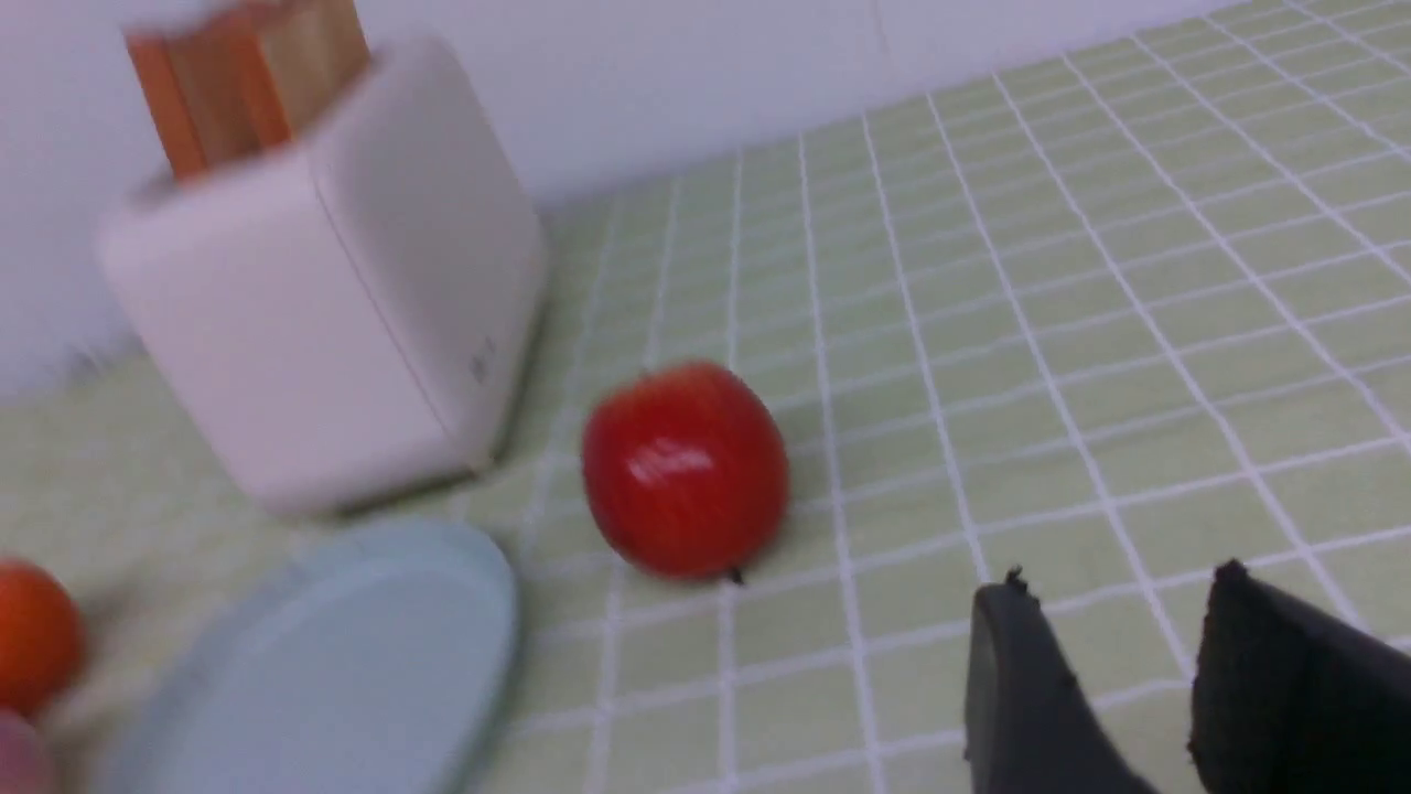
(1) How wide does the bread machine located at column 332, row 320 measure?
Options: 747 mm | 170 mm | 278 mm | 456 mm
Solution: 170 mm
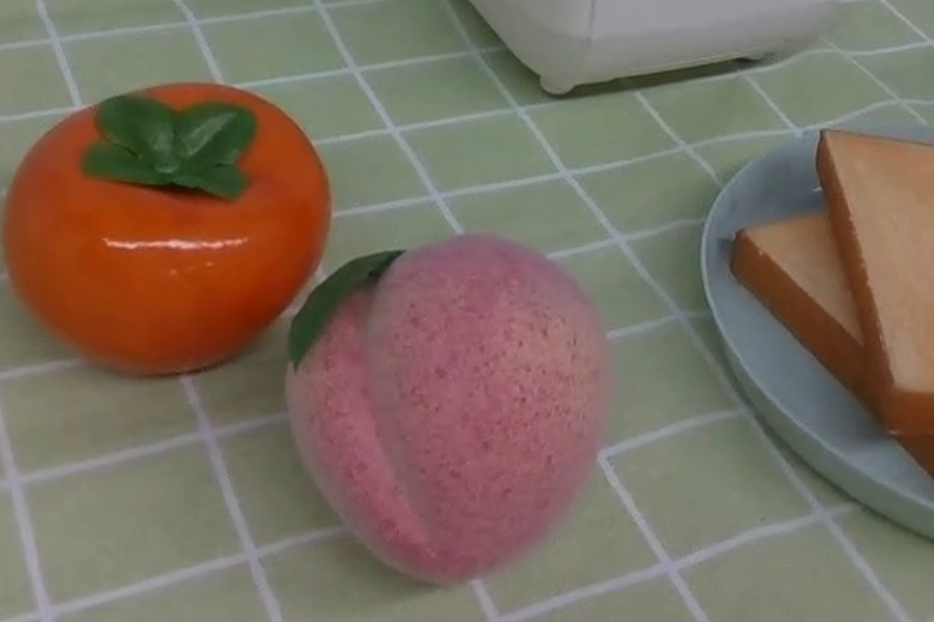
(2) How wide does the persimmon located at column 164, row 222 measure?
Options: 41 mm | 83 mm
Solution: 83 mm
